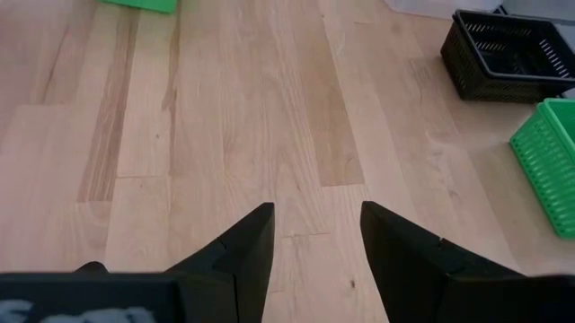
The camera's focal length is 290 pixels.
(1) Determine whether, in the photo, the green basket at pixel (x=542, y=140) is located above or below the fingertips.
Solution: above
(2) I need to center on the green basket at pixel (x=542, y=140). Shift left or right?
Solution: right
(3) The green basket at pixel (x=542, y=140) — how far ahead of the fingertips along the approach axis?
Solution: 20.6 centimetres
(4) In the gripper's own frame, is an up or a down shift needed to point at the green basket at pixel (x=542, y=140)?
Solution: down
